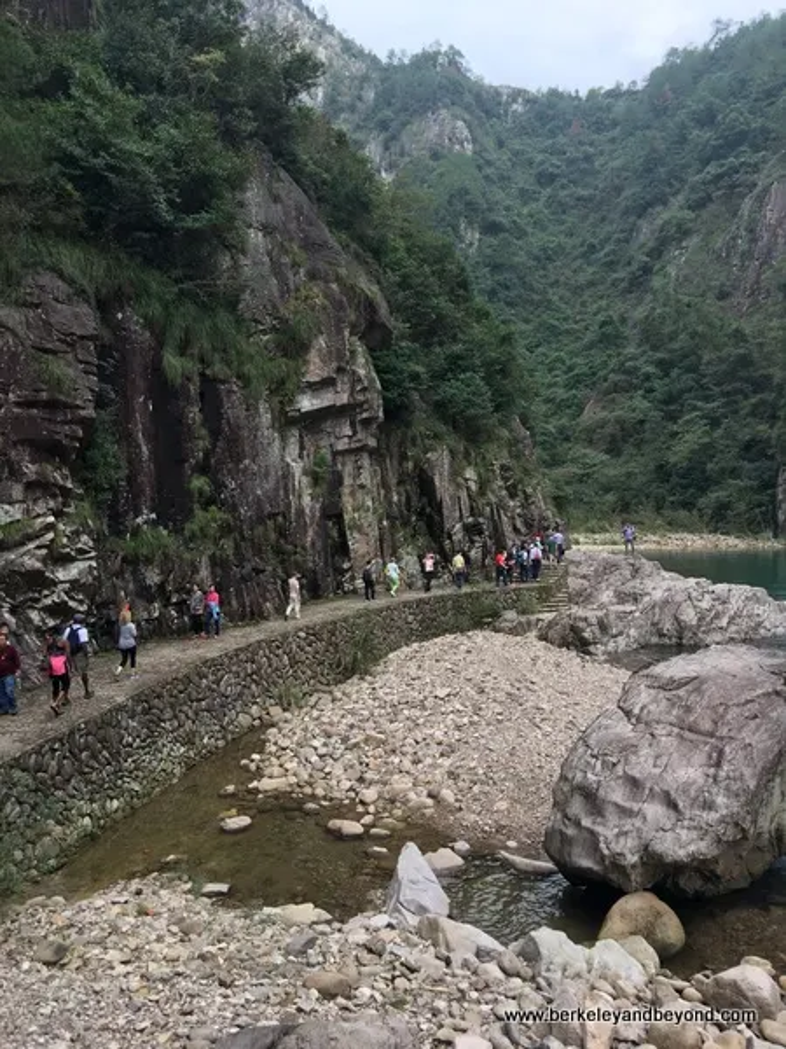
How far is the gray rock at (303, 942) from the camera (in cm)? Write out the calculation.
Opposite edges: (286, 953), (314, 931)
Actual span ≈ 38.9 cm
Span in the image = √((314 - 286)² + (953 - 931)²) = 36 px
Focal length ≈ 770 px
Depth = focal length × actual span / span in the image = 770 × 38.9 / 36 = 832.0 cm
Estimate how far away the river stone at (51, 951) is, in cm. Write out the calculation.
Opposite edges: (34, 952), (68, 952)
Actual span ≈ 36.0 cm
Span in the image = 68 - 34 = 34 px
Depth = focal length × actual span / span in the image = 770 × 36.0 / 34 = 815.3 cm
